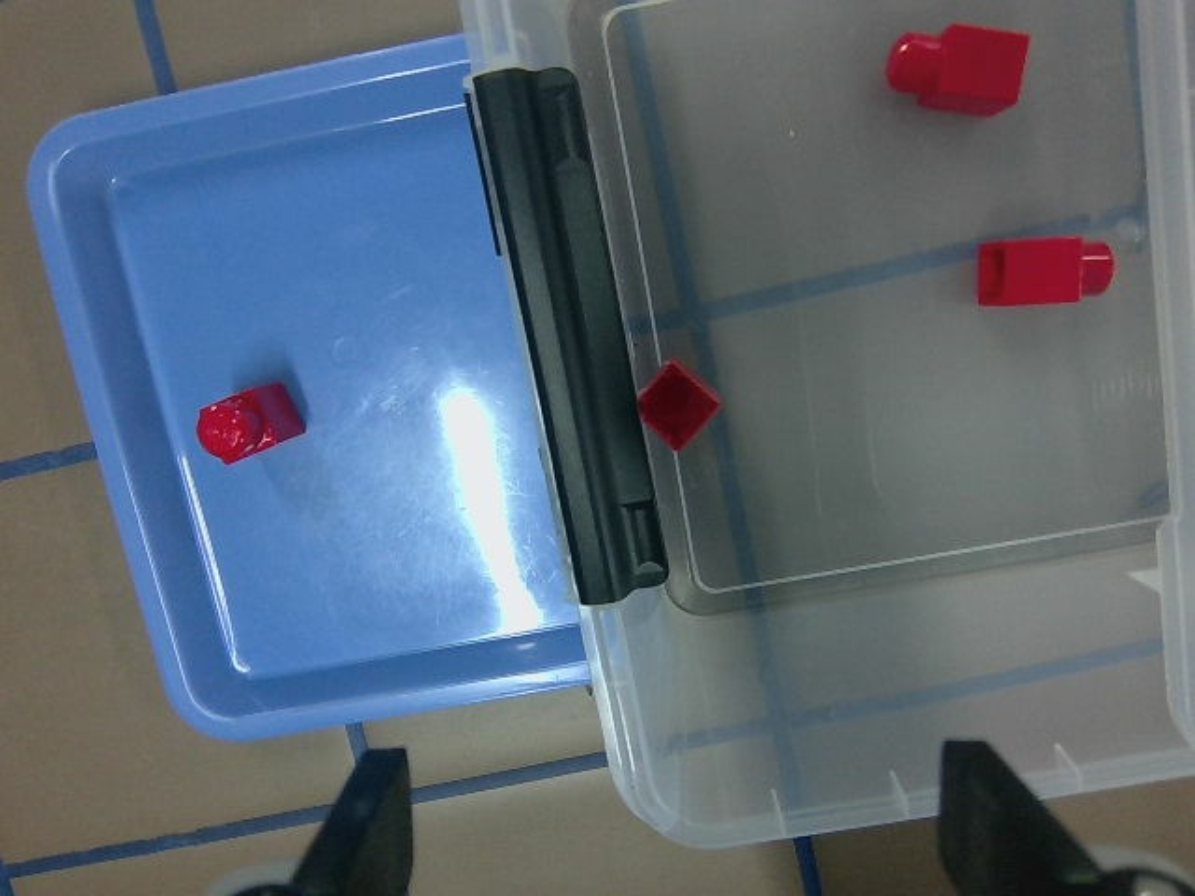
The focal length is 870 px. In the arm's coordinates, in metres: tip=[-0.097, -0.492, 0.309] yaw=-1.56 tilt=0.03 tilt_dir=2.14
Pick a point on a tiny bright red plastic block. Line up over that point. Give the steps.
Tiny bright red plastic block: at (678, 402)
Spot straight below the gripper: (650, 568)
Error right in the picture ~ 0.017 m
Error up in the picture ~ 0.049 m
Picture right, in the arm's axes = (cos(yaw), sin(yaw)) = (cos(-1.56), sin(-1.56)) = (0.011, -1.000)
Picture up, in the arm's axes = (-sin(yaw), cos(yaw)) = (1.000, 0.011)
Move = error right * picture right + error up * picture up = 0.017 * (0.011, -1.000) + 0.049 * (1.000, 0.011) = (0.049, -0.016) m
New position = tip + move = (-0.097, -0.492) + (0.049, -0.016) = (-0.048, -0.508) m
Length of the move = sqrt(0.049**2 + (-0.016)**2) = 0.052 m
Lined up already (within 0.02 m)? 0.052 >= 0.02, so no
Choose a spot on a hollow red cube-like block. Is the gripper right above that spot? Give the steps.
Hollow red cube-like block: at (964, 70)
Spot straight below the gripper: (650, 568)
Error right in the picture ~ 0.149 m
Error up in the picture ~ 0.198 m
Picture right, in the arm's axes = (cos(yaw), sin(yaw)) = (cos(-1.56), sin(-1.56)) = (0.011, -1.000)
Picture up, in the arm's axes = (-sin(yaw), cos(yaw)) = (1.000, 0.011)
Move = error right * picture right + error up * picture up = 0.149 * (0.011, -1.000) + 0.198 * (1.000, 0.011) = (0.200, -0.147) m
New position = tip + move = (-0.097, -0.492) + (0.200, -0.147) = (0.103, -0.639) m
Length of the move = sqrt(0.200**2 + (-0.147)**2) = 0.248 m
Lined up (within 0.02 m)? 0.248 >= 0.02, so no
